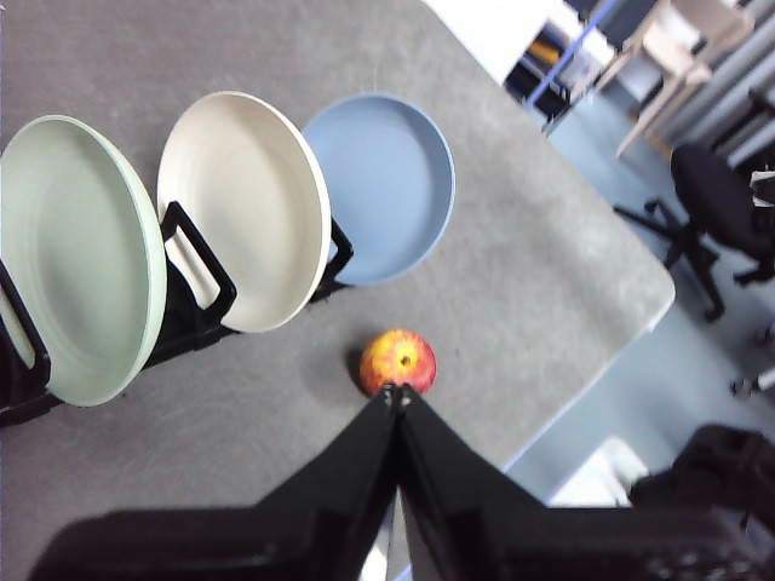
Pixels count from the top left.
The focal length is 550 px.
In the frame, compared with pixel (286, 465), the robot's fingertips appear higher.
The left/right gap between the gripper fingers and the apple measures 0.2 cm to the right.
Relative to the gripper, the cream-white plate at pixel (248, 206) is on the left.
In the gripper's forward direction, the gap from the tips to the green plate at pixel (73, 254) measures 27.3 cm.
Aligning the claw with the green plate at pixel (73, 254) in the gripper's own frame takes 23.6 cm to the left and 4.4 cm down.
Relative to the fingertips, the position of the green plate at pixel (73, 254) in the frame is higher.
